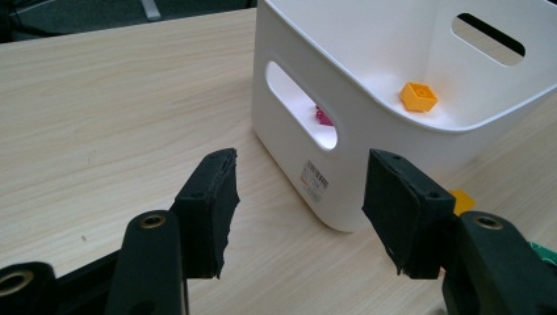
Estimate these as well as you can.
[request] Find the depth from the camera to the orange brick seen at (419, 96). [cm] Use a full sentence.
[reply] The orange brick seen at (419, 96) appears at a camera distance of 36.7 centimeters.
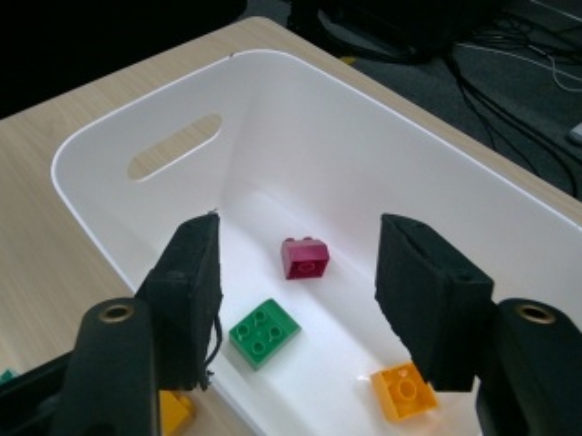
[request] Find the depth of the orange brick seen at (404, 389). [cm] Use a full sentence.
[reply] The orange brick seen at (404, 389) appears at a camera distance of 26.6 centimeters.
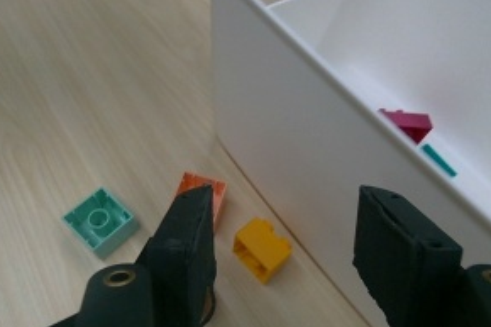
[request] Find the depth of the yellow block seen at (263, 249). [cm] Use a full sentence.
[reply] The yellow block seen at (263, 249) appears at a camera distance of 22.1 centimeters.
